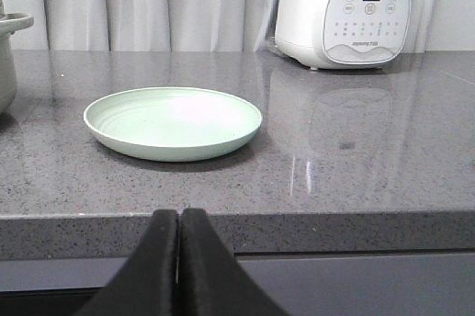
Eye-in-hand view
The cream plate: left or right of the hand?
left
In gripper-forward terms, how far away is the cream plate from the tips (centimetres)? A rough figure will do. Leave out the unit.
40
